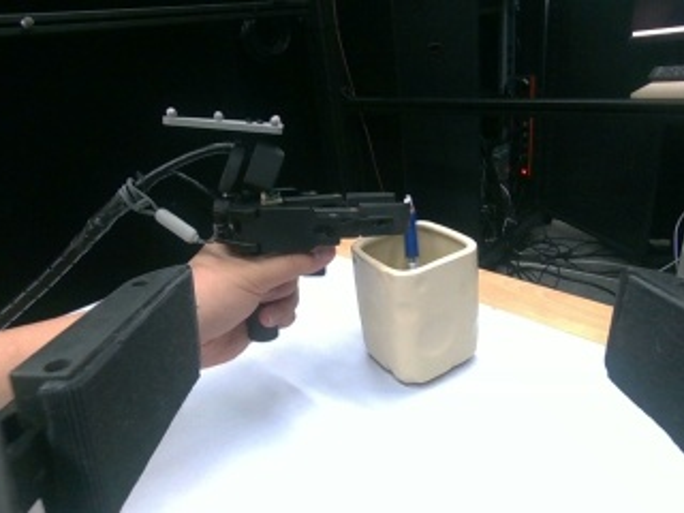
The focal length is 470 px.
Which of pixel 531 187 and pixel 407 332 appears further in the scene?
pixel 531 187

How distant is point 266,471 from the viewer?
320mm

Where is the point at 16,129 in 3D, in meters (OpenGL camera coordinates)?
(-0.715, 0.280, -1.025)

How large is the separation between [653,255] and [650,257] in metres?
0.013

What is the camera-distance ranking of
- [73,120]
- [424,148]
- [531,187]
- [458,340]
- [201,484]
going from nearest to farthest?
1. [201,484]
2. [458,340]
3. [73,120]
4. [424,148]
5. [531,187]

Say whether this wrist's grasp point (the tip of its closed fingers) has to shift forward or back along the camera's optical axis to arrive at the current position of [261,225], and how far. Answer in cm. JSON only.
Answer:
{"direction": "forward", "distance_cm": 19.3}

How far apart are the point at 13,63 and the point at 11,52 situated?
0.83 inches

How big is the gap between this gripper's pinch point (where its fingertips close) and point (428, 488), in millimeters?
232

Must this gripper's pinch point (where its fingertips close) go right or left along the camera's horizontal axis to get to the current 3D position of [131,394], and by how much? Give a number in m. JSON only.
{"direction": "left", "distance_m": 0.043}

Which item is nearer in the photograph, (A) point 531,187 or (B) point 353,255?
(B) point 353,255

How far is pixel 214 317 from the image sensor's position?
31.4cm

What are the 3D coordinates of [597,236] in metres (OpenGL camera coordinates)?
(1.007, 0.080, -1.804)

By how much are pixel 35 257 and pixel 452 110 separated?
1079 millimetres

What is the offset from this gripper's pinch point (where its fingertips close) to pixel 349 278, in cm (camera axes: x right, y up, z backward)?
(-0.1, -2.1, -45.6)

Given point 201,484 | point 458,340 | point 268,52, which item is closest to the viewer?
point 201,484

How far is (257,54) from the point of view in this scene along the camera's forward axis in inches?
53.90

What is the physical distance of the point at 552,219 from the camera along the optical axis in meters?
2.206

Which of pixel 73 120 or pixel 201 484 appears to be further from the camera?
pixel 73 120

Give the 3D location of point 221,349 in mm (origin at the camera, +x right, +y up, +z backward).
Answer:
(-89, -69, -346)

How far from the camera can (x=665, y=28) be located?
4.195ft

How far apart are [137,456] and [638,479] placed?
1.030ft

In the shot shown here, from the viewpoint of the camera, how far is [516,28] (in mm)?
1892

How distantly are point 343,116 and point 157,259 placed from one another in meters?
0.727

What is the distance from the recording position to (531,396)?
353mm

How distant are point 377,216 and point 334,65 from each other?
1261 millimetres

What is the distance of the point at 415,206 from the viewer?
1599mm

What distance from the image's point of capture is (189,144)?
51.06 inches
